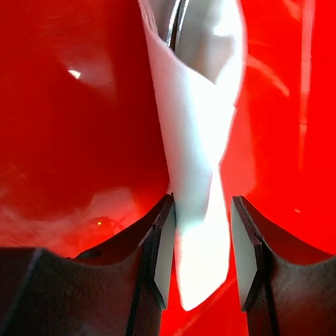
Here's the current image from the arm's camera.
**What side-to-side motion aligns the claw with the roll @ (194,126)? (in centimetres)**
left 0.3 cm

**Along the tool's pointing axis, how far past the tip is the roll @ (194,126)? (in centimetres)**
0.8 cm

